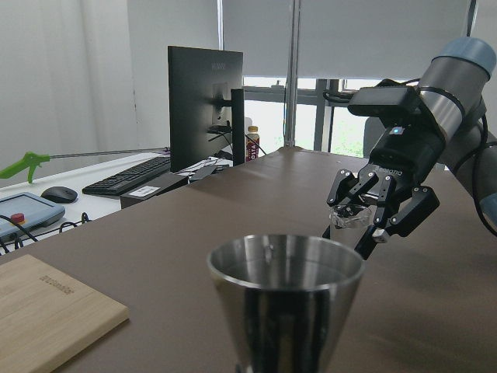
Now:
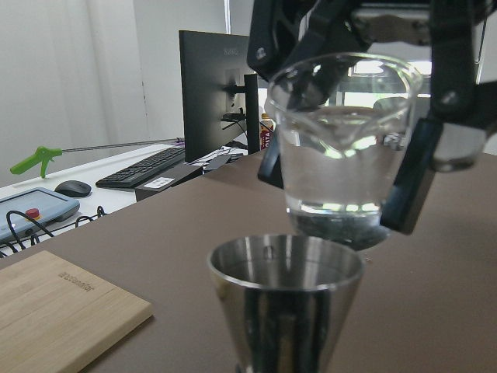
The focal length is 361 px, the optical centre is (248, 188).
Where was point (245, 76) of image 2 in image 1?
[232, 90]
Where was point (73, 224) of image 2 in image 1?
[57, 230]
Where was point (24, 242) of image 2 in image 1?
[8, 246]
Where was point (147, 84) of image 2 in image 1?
[138, 93]
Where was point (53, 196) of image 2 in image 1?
[39, 201]
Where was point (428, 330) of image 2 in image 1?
[386, 336]
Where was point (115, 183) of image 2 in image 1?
[101, 190]
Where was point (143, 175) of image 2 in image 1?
[129, 183]
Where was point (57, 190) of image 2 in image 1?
[43, 196]
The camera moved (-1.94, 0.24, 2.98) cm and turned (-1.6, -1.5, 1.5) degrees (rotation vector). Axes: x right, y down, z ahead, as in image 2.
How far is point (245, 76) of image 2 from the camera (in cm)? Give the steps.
Same point in image 1: (232, 90)
Lens distortion: small
Corrected for the turn = (232, 90) rotated by (1.6, 1.5, -1.5) degrees = (239, 80)
Shift in x = 239 − 245 = -6 px, too small to triangulate
Depth by eye ≈ 107.7 cm
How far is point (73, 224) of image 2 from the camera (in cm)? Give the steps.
Same point in image 1: (57, 230)
Lens distortion: small
Corrected for the turn = (57, 230) rotated by (1.6, 1.5, -1.5) degrees = (70, 224)
Shift in x = 70 − 73 = -3 px, too small to triangulate
Depth by eye ≈ 85.9 cm
